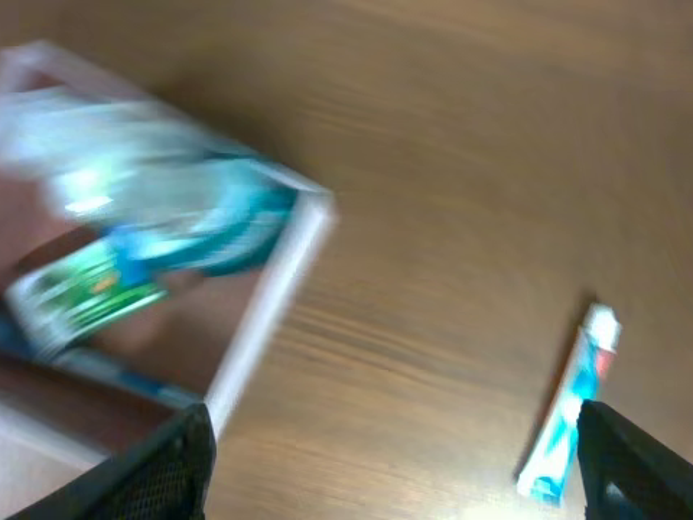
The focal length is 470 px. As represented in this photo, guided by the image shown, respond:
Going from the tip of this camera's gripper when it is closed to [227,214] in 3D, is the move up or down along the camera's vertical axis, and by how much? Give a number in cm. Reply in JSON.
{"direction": "up", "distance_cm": 5.6}

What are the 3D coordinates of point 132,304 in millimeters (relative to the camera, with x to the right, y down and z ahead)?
(-149, 31, 340)

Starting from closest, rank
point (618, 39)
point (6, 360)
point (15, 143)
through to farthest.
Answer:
point (15, 143), point (6, 360), point (618, 39)

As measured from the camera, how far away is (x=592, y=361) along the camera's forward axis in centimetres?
32.6

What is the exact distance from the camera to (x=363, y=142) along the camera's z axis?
1.201 ft

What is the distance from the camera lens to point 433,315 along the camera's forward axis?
0.354 meters

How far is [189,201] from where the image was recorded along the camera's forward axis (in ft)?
0.699

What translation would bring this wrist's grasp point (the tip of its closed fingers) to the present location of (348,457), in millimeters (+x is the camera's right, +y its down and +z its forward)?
(-5, 113, 256)

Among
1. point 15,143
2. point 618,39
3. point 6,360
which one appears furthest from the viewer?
point 618,39

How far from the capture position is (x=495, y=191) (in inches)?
14.09

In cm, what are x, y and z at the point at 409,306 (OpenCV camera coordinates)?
(4.8, 3.6, 35.6)

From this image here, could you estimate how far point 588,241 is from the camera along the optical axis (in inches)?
13.83

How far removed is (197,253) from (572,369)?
270 millimetres

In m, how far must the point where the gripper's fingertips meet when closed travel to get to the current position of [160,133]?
0.172

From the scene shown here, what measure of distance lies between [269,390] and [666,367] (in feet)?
1.002

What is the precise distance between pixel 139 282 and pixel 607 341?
33.7 centimetres

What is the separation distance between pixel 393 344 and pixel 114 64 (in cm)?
30.9

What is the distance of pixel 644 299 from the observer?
1.135 ft

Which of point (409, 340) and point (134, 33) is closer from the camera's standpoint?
point (409, 340)

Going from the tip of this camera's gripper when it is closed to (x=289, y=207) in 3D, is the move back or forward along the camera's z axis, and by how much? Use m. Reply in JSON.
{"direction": "forward", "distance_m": 0.182}

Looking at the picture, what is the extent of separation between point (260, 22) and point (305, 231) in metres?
0.201

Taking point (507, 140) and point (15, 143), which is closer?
point (15, 143)

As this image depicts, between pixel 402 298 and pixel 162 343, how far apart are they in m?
0.183

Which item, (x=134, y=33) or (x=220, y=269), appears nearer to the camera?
(x=220, y=269)

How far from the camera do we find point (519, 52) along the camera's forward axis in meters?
0.364

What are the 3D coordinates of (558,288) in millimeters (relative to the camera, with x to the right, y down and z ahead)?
(164, 22, 350)

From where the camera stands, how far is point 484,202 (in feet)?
1.174
